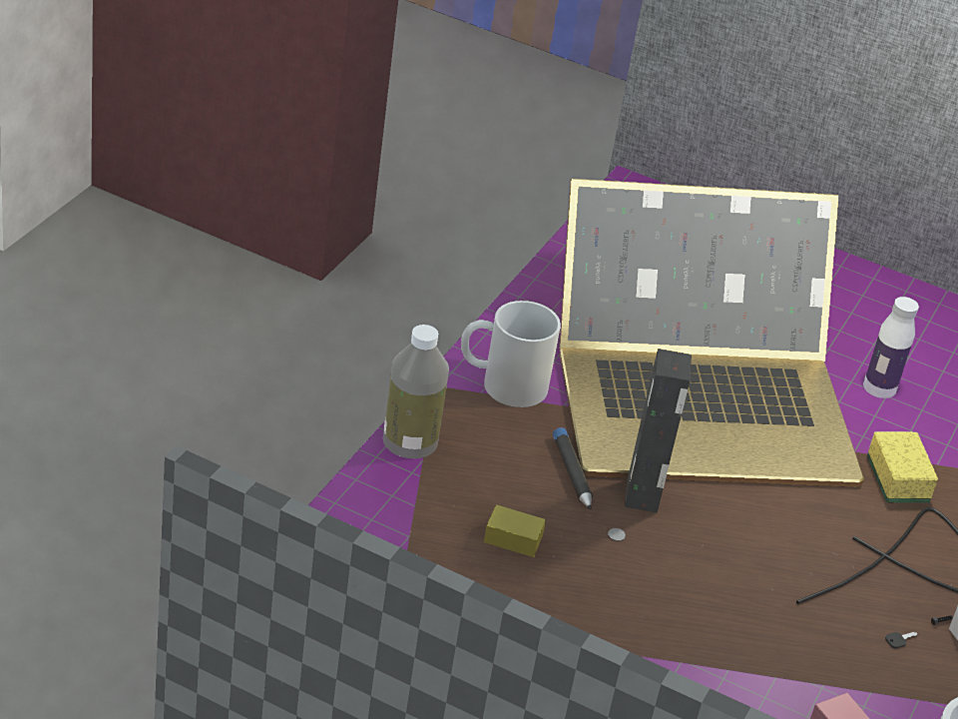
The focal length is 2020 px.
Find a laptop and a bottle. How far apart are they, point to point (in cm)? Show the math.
Laptop: pixel (715, 308), depth ≈ 258.9 cm
Bottle: pixel (416, 396), depth ≈ 232.5 cm
Difference across the image ≈ 39.1 cm
Depth difference = 258.9 - 232.5 = 26.4 cm
Total distance = √(difference across the image² + depth difference²) = √(39.1² + 26.4²) = 47.2 cm
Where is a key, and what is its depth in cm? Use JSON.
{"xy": [898, 639], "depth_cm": 224.6}
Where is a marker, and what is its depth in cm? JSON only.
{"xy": [573, 466], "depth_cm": 238.4}
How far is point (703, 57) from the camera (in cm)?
278.7
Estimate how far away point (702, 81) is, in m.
2.807
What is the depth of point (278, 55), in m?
3.450
